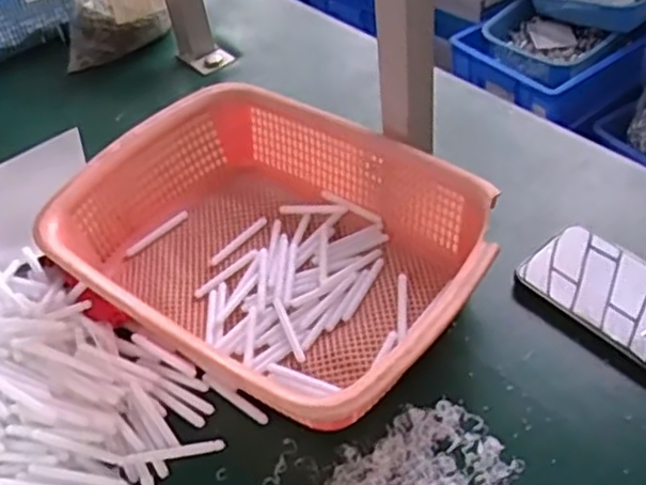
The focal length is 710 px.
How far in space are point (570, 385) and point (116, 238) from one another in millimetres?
353

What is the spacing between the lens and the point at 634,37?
52.86 inches

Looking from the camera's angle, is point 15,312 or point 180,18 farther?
point 180,18

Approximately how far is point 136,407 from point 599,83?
1.139m

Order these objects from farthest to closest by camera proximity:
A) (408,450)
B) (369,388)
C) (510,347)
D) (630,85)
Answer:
(630,85), (510,347), (408,450), (369,388)

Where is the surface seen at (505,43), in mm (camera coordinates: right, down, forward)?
(367, -401, 1403)

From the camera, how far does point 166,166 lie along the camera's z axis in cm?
58.1

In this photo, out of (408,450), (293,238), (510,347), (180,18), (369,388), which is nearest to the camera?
(369,388)

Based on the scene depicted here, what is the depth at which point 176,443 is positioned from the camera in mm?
457

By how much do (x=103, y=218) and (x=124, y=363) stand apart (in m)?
0.121

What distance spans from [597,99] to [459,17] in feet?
1.128

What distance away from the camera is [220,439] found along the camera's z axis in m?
0.457

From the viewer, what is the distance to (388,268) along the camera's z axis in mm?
526

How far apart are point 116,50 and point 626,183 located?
1.740ft

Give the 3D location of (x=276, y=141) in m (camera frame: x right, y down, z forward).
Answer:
(-0.039, -0.084, 0.593)

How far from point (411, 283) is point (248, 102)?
0.675 ft

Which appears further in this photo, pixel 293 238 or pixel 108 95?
pixel 108 95

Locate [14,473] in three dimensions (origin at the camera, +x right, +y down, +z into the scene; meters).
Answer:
(-0.184, 0.138, 0.432)

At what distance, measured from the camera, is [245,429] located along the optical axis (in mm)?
459

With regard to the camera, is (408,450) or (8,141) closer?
(408,450)

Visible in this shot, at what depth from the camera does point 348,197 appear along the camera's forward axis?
571 millimetres

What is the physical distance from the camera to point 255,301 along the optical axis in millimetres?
516

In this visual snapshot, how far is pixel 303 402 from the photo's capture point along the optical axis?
386 millimetres
